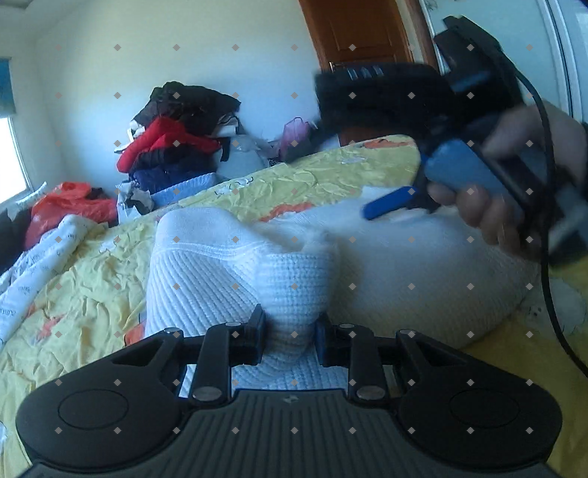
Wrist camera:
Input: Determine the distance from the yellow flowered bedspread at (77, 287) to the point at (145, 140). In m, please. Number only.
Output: 1.44
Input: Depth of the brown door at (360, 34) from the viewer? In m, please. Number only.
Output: 1.93
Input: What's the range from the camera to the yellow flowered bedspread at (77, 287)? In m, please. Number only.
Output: 0.40
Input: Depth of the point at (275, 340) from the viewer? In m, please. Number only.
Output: 0.12
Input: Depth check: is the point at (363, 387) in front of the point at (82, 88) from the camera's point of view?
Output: Yes.
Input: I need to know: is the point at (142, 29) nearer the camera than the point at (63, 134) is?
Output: Yes.
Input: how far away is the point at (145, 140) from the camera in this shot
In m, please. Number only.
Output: 1.53
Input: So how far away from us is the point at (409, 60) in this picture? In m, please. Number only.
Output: 2.04
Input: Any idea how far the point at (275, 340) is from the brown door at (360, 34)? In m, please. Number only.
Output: 2.66
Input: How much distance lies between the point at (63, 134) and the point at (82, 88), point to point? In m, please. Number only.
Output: 0.52
